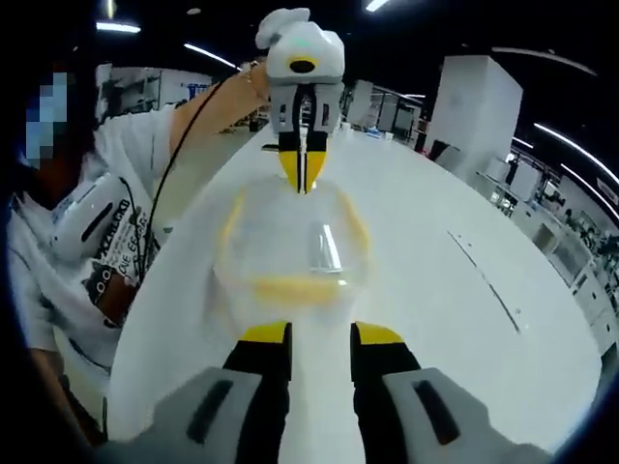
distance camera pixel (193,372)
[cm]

12.9 cm

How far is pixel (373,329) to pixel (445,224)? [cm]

45.9 cm

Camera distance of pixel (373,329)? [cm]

9.8 cm

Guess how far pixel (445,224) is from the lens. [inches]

17.6 in

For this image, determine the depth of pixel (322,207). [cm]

40.6 cm

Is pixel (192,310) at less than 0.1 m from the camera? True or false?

false

